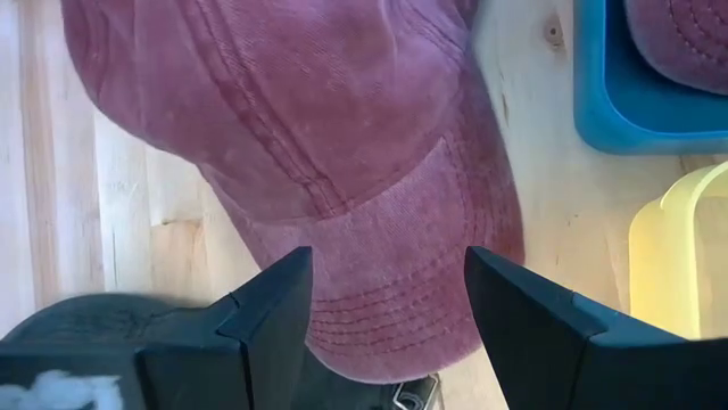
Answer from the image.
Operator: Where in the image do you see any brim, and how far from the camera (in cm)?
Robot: (x=387, y=308), 18.1 centimetres
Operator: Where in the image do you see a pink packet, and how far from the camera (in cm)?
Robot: I can't find the pink packet in this picture.
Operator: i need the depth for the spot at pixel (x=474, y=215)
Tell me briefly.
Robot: Depth: 17.7 centimetres.
